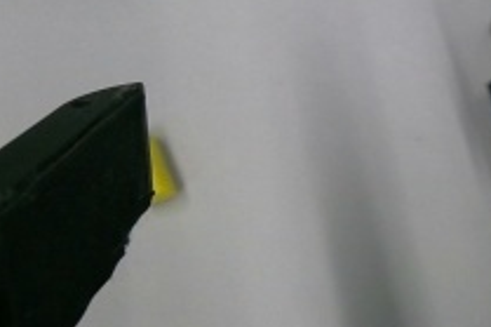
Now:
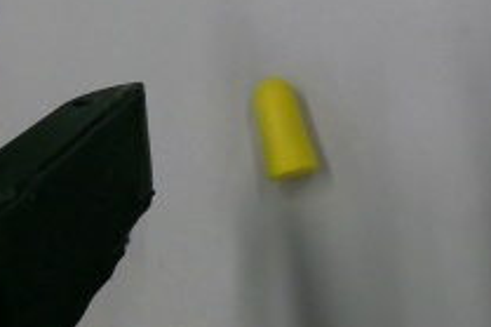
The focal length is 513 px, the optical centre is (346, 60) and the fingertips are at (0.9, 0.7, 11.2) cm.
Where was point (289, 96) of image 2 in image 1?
[154, 143]
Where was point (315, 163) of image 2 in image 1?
[174, 189]
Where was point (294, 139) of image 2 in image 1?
[158, 172]
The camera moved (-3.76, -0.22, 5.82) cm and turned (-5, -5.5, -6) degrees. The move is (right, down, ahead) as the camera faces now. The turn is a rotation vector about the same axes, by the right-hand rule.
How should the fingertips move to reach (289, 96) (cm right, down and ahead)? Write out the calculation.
Match in image 1: (154, 143)
Lens distortion: small
With the camera's turn undone = (154, 143) rotated by (5, 5.5, 6) degrees = (205, 79)
Shift in x = 205 - 289 = -84 px
Pixels from centre = 205 - 346 = -141 px
Depth = (focal length · move right - pixels from centre · move ahead) / shift = (513 · (-3.76) - (-141) · 5.82) / (-84) = (-1928.88 - (-820.62)) / (-84) = -1108.26 / (-84) = 13.2 cm
Right of the camera = (x - centre x) · depth / focal length = (289 - 346) · 13.2 / 513 = -1.5 cm
Down from the camera = (y - centre y) · depth / focal length = (96 - 60) · 13.2 / 513 = 0.9 cm
Offset = (right, down, depth) - fingertips = (-1.5, 0.9, 13.2) - (0.9, 0.7, 11.2) = (-2.4, 0.2, 2.0) cm
Between the fingers? no
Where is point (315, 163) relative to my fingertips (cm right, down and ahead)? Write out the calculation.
Match in image 1: (174, 189)
Lens distortion: small
With the camera's turn undone = (174, 189) rotated by (5, 5.5, 6) degrees = (220, 124)
Shift in x = 220 - 315 = -95 px
Pixels from centre = 220 - 346 = -126 px
Depth = (focal length · move right - pixels from centre · move ahead) / shift = (513 · (-3.76) - (-126) · 5.82) / (-95) = (-1928.88 - (-733.32)) / (-95) = -1195.56 / (-95) = 12.6 cm
Right of the camera = (x - centre x) · depth / focal length = (315 - 346) · 12.6 / 513 = -0.8 cm
Down from the camera = (y - centre y) · depth / focal length = (163 - 60) · 12.6 / 513 = 2.5 cm
Offset = (right, down, depth) - fingertips = (-0.8, 2.5, 12.6) - (0.9, 0.7, 11.2) = (-1.7, 1.8, 1.4) cm
Between the fingers? no
